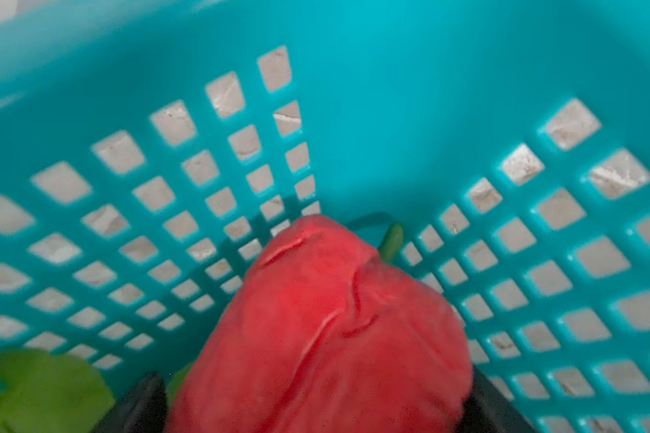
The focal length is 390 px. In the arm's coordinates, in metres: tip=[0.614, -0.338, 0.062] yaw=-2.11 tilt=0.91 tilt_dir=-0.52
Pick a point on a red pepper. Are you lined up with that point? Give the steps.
Red pepper: at (324, 391)
Where the gripper would land, going straight down: (300, 396)
Offset right in the image ~ 0.006 m
Offset up in the image ~ 0.002 m
Image right, in the arm's axes = (cos(yaw), sin(yaw)) = (cos(-2.11), sin(-2.11)) = (-0.513, -0.858)
Image up, in the arm's axes = (-sin(yaw), cos(yaw)) = (0.858, -0.513)
Move = offset right * image right + offset up * image up = 0.006 * (-0.513, -0.858) + 0.002 * (0.858, -0.513) = (-0.001, -0.006) m
Goal = tip + move = (0.614, -0.338) + (-0.001, -0.006) = (0.613, -0.344) m
Distance to move = sqrt((-0.001)**2 + (-0.006)**2) = 0.006 m
Lined up (within 0.02 m)? 0.006 < 0.02, so yes
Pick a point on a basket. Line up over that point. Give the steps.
Basket: at (421, 50)
Where the gripper would land, going straight down: (300, 396)
Offset right in the image ~ 0.027 m
Offset up in the image ~ 0.062 m
Image right, in the arm's axes = (cos(yaw), sin(yaw)) = (cos(-2.11), sin(-2.11)) = (-0.513, -0.858)
Image up, in the arm's axes = (-sin(yaw), cos(yaw)) = (0.858, -0.513)
Move = offset right * image right + offset up * image up = 0.027 * (-0.513, -0.858) + 0.062 * (0.858, -0.513) = (0.039, -0.055) m
Goal = tip + move = (0.614, -0.338) + (0.039, -0.055) = (0.653, -0.393) m
Distance to move = sqrt(0.039**2 + (-0.055)**2) = 0.067 m
Lined up before the move (within 0.02 m)? 0.067 >= 0.02, so no
